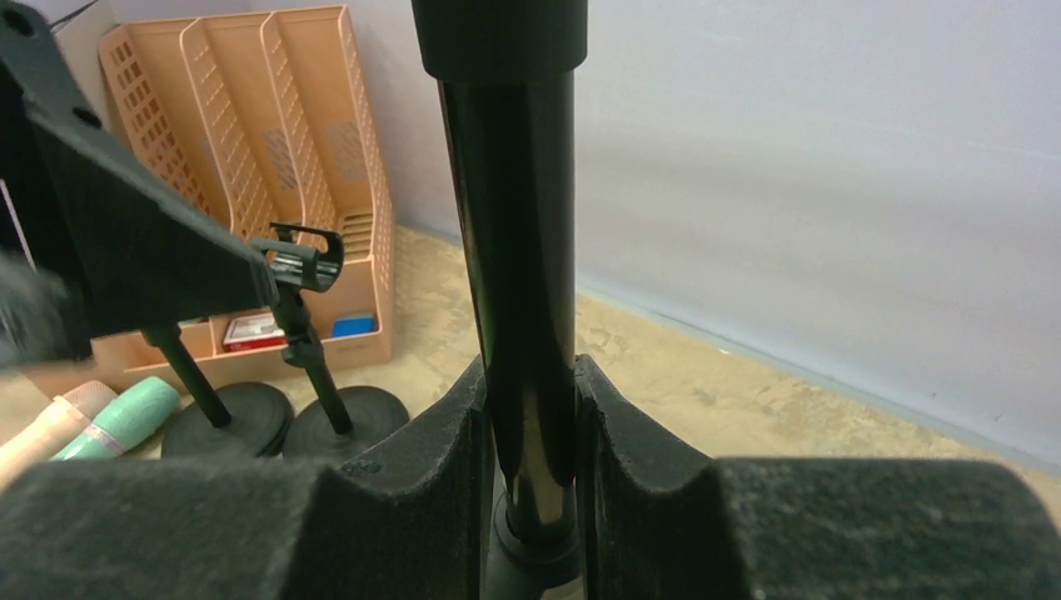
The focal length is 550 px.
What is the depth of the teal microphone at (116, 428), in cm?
47.0
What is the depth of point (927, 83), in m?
0.375
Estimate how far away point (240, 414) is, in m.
0.496
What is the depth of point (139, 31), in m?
0.595
